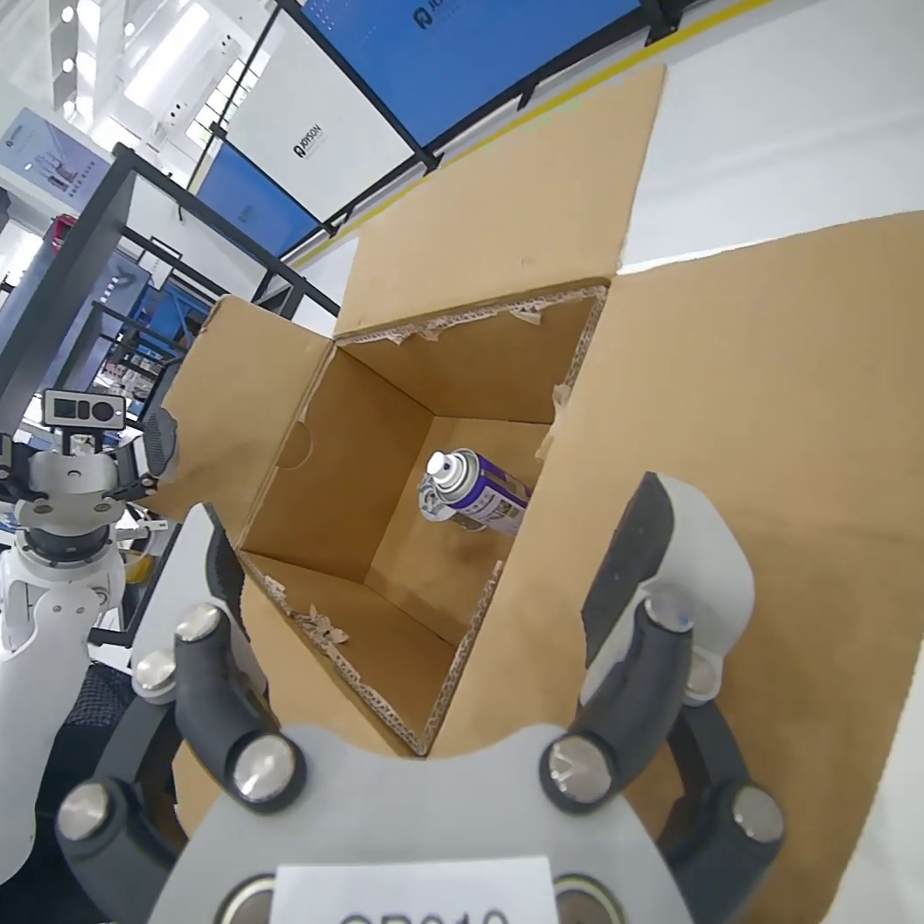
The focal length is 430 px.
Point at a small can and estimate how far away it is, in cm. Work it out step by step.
Pixel: (472, 486)
Opposite edges: (462, 515), (489, 461)
Size in pixels = √((489 − 462)² + (515 − 461)²) = 60 px
True size ≈ 4.4 cm
Distance = focal length × true size ÷ size in pixels = 430 × 4.4 ÷ 60 = 31.5 cm
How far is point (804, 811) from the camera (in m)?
0.099
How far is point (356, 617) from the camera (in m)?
0.343
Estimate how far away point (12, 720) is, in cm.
34.2
